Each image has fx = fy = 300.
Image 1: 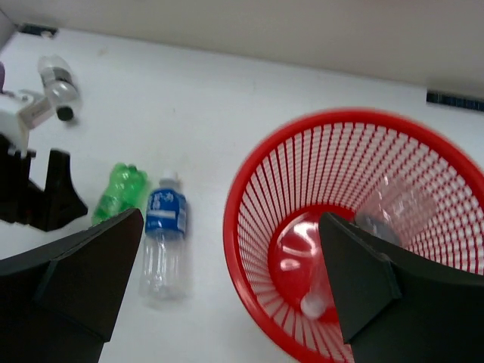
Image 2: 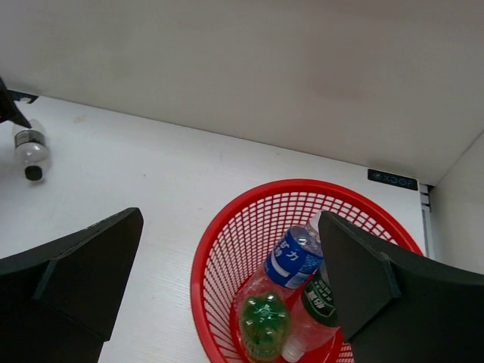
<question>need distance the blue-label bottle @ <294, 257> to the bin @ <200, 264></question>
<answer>12.9 centimetres.</answer>
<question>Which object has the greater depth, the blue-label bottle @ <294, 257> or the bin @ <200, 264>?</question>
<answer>The blue-label bottle.</answer>
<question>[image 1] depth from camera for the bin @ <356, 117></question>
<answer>31.6 centimetres.</answer>
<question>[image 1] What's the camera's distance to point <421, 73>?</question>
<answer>56.2 centimetres.</answer>
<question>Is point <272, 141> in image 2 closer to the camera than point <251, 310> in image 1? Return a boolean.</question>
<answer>False</answer>
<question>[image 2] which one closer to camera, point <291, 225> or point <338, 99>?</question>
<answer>Point <291, 225>.</answer>
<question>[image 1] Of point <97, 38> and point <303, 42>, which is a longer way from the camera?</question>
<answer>Point <97, 38>.</answer>
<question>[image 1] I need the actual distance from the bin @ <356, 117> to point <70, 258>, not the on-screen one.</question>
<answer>30.2 centimetres.</answer>
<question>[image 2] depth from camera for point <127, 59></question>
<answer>63.0 centimetres.</answer>
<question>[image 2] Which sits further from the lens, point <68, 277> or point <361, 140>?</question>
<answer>Point <361, 140>.</answer>
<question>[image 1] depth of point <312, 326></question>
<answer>39.3 centimetres.</answer>
